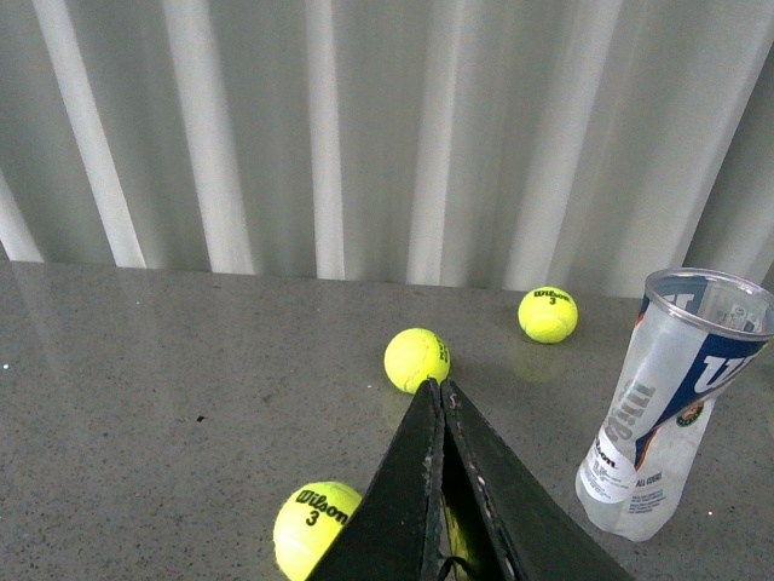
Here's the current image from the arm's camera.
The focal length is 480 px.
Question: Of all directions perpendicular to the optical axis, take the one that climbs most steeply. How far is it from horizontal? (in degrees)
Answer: 60

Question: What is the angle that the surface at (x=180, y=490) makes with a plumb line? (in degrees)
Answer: 90

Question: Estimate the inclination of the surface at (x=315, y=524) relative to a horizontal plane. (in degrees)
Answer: 20

